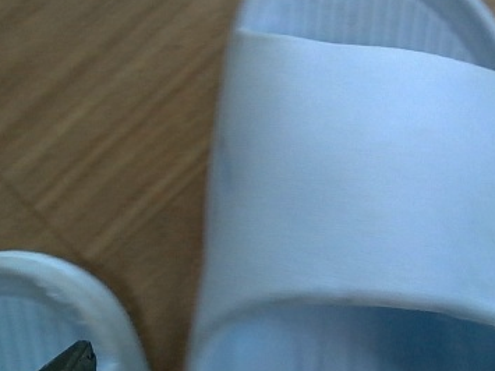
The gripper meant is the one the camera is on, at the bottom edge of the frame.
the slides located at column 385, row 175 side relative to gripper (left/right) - Right.
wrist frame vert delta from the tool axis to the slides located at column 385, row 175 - 23 mm up.
